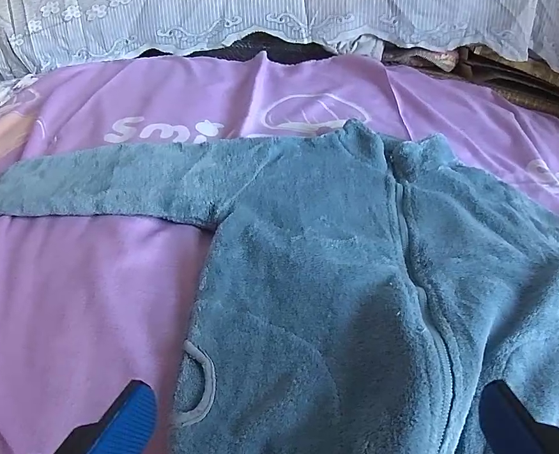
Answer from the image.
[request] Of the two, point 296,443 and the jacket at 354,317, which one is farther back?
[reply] jacket at 354,317
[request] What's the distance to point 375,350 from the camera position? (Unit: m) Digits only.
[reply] 0.236
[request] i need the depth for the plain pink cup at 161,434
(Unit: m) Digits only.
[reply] not in frame
